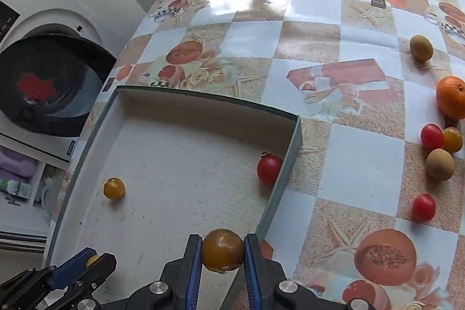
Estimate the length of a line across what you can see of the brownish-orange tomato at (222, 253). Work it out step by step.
True size ≈ 2.2 cm
Endpoints: (222, 228), (222, 273)
Apparent size = 273 - 228 = 45 px
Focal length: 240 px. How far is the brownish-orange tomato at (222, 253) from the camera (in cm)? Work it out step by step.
Distance = focal length × true size / apparent size = 240 × 2.2 / 45 = 11.7 cm
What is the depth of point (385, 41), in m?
0.171
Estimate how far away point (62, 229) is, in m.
0.231
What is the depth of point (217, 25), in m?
0.257
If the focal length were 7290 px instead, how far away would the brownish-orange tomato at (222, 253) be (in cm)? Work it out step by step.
Distance = focal length × true size / apparent size = 7290 × 2.2 / 45 = 356.4 cm
